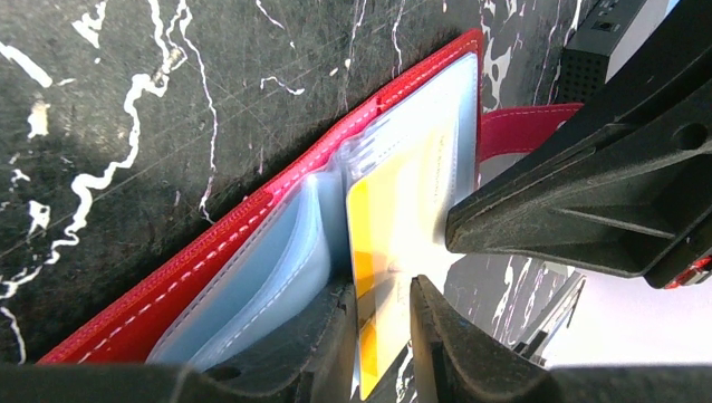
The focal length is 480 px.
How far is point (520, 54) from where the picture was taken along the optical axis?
21.4 cm

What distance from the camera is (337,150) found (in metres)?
0.124

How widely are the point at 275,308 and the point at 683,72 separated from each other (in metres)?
0.139

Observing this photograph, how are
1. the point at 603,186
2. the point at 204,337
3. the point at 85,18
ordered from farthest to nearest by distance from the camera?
the point at 603,186 → the point at 204,337 → the point at 85,18

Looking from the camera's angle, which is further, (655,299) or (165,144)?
(655,299)

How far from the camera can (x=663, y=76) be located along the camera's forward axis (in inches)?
5.73

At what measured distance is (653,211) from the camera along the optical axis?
0.168m

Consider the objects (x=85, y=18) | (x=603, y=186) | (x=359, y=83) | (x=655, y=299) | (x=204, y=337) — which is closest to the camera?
(x=85, y=18)

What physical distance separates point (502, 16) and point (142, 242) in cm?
15.6

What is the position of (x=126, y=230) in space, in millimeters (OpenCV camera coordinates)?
(-41, 5, 88)

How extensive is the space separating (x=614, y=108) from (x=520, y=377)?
0.385 feet

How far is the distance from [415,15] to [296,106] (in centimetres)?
5.1

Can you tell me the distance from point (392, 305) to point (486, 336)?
0.232ft

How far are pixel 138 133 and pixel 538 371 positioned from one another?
0.076m

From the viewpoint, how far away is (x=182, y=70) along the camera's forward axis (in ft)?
0.286

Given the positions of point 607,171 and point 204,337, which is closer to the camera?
point 204,337

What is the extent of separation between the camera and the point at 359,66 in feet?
0.414

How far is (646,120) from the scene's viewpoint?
0.495ft

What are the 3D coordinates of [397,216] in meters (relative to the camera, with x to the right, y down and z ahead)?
(0.013, 0.004, 0.146)

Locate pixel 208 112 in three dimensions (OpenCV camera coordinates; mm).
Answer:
(-28, -17, 94)

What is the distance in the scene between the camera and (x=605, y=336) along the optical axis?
698mm

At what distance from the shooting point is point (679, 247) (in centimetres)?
16.7

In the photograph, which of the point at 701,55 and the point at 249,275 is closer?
the point at 249,275
